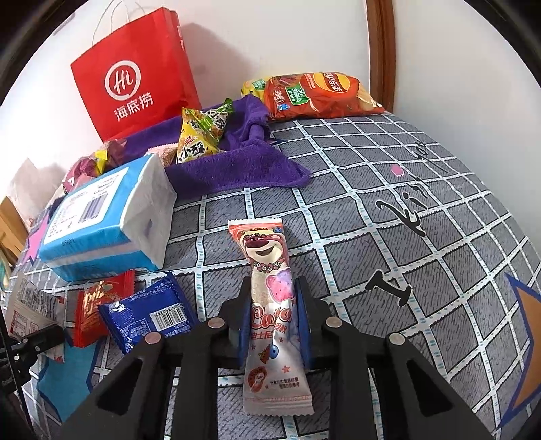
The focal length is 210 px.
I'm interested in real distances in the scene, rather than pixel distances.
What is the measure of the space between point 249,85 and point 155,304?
1.323ft

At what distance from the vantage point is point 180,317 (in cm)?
10.8

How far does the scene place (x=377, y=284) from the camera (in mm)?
113

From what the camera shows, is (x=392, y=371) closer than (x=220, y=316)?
Yes

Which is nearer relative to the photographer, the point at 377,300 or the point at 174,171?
the point at 377,300

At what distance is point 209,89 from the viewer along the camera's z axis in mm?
392

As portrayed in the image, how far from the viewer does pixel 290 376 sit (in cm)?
7.8

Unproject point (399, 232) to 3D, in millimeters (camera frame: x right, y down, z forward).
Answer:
(93, 2, 135)

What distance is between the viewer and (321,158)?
206 millimetres

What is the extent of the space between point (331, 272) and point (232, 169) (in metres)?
0.122

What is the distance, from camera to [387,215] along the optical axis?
0.147 metres

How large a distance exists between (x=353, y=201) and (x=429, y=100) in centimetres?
41.8

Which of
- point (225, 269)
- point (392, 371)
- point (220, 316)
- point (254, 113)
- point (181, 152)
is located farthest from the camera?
point (254, 113)

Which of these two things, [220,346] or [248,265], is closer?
[220,346]

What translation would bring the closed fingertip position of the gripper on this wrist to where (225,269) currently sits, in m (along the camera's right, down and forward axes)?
(-0.035, -0.010, 0.007)

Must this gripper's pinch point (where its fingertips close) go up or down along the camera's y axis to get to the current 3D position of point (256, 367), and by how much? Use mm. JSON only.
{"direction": "down", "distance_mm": 27}

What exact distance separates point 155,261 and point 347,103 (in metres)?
0.332

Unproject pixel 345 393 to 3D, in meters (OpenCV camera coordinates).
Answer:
(0.020, 0.046, 0.043)

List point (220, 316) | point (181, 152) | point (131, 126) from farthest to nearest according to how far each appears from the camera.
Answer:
1. point (131, 126)
2. point (181, 152)
3. point (220, 316)

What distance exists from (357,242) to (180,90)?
383 millimetres

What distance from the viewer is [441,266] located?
11.0 cm

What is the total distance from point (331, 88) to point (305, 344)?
347mm

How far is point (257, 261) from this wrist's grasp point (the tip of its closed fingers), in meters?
0.027

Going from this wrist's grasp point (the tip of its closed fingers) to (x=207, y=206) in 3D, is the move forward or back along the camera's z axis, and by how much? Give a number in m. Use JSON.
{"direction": "forward", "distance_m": 0.052}

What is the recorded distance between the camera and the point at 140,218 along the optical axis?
0.402 feet

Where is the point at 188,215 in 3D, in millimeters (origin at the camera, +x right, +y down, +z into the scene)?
(-79, -13, 178)

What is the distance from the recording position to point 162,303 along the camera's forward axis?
111 millimetres
